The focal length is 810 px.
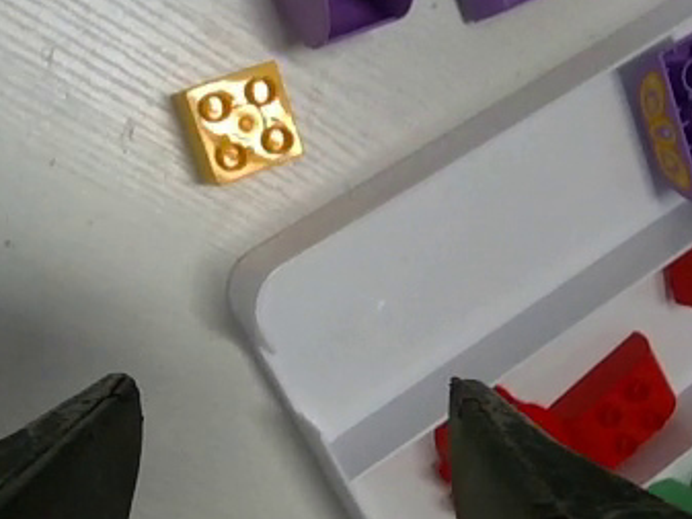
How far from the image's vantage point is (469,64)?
1.009 feet

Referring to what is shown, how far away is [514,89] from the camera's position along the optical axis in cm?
31.6

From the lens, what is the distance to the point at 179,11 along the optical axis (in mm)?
265

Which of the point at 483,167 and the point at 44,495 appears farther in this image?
the point at 483,167

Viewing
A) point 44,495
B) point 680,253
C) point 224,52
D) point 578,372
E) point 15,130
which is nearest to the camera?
point 44,495

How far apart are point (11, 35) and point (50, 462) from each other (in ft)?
0.607

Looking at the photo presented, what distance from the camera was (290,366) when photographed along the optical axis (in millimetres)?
293

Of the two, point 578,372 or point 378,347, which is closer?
point 378,347

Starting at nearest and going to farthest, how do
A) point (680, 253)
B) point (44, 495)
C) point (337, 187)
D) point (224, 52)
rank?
point (44, 495) → point (224, 52) → point (337, 187) → point (680, 253)

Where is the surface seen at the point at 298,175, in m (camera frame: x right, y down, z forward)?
(-0.017, -0.029, 0.287)

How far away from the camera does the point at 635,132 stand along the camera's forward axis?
0.339m

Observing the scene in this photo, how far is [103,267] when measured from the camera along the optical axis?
0.265 metres

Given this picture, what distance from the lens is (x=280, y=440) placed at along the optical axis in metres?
0.298

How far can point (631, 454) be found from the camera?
1.097 ft

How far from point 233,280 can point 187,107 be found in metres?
0.060

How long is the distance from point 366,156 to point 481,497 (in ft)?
0.633

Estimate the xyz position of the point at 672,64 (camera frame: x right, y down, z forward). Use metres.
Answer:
(0.127, -0.076, 0.321)

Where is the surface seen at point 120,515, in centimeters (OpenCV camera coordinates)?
(-3.9, 4.4, 13.4)

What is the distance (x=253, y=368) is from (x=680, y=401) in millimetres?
198

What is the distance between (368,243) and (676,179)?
13.3cm

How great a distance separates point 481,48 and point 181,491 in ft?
0.650

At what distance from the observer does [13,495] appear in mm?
88

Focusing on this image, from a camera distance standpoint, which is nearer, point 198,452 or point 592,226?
point 198,452
